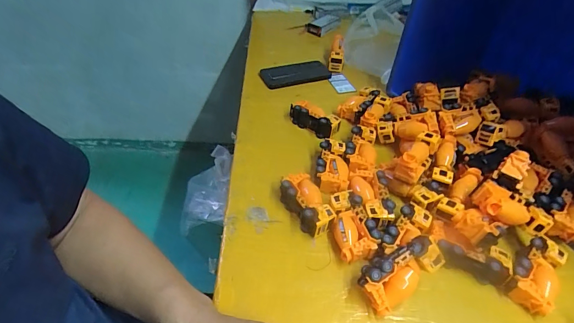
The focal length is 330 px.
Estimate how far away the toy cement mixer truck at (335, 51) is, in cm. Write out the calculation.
Edges: (338, 34), (335, 72)
True size: about 9.9 cm
Size in the image = sqrt((338 - 335)^2 + (72 - 34)^2) = 38 px
Depth = focal length * true size / size in the image = 330 * 9.9 / 38 = 86.0 cm
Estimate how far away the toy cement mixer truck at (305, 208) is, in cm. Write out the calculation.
Edges: (286, 176), (325, 231)
True size: about 10.3 cm
Size in the image = sqrt((325 - 286)^2 + (231 - 176)^2) = 67 px
Depth = focal length * true size / size in the image = 330 * 10.3 / 67 = 50.7 cm
